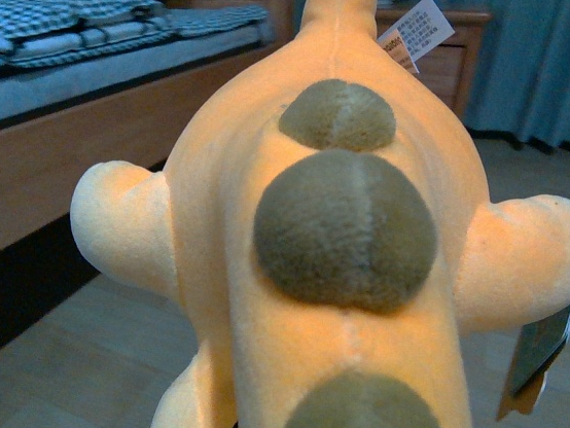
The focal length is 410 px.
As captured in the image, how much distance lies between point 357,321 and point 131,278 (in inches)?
3.78

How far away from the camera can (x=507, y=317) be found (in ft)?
0.388

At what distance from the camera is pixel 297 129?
0.067 m

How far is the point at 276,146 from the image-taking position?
6.8 cm

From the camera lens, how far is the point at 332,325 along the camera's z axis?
5.3 cm

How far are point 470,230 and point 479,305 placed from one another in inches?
0.84

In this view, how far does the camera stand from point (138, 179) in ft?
0.445

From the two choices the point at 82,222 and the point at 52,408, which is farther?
the point at 52,408

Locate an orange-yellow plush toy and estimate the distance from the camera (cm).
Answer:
(337,237), 5.1 cm

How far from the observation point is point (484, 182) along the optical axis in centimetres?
12.8

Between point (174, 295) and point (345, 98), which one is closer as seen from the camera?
point (345, 98)

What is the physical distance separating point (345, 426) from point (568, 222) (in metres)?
0.108

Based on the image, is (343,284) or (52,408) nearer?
(343,284)

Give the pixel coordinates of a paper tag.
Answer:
(414, 28)

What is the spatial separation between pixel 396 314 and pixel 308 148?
0.029 m

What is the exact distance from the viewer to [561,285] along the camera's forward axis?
115mm

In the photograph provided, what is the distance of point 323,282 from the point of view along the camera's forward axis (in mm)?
52

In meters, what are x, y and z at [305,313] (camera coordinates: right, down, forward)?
(0.003, 0.013, 0.054)

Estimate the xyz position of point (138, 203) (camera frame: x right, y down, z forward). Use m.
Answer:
(-0.044, -0.003, 0.124)
